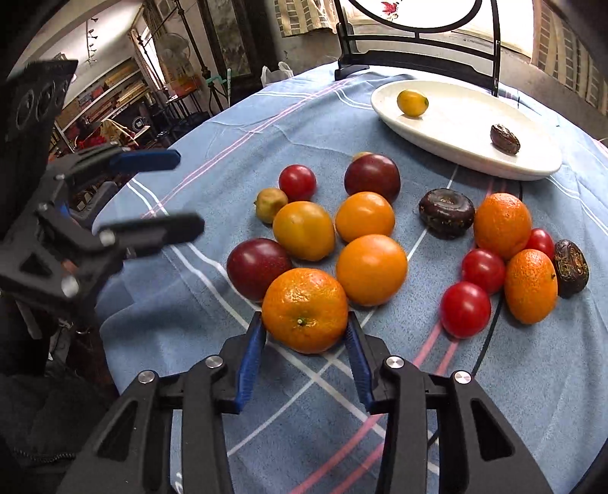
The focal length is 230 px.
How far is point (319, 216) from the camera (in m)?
0.140
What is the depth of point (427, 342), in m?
0.109
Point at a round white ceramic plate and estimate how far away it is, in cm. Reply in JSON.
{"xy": [455, 125], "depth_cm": 21.4}
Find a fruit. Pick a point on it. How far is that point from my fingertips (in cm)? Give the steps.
Where the fingertips would meet: at (307, 323), depth ≈ 12.9 cm
Fruit: at (303, 227), depth ≈ 13.8 cm
Forward = object depth - fingertip depth = 13.8 - 12.9 = 0.9 cm
Right of the fingertips ≈ -0.3 cm
Down from the fingertips ≈ -5.5 cm
Straight-line distance = √(forward² + right² + down²) = √(0.9² + (-0.3)² + (-5.5)²) = 5.6 cm
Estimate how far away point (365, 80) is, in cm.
35.8
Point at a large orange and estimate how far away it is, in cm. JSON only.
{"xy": [503, 220], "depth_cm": 10.2}
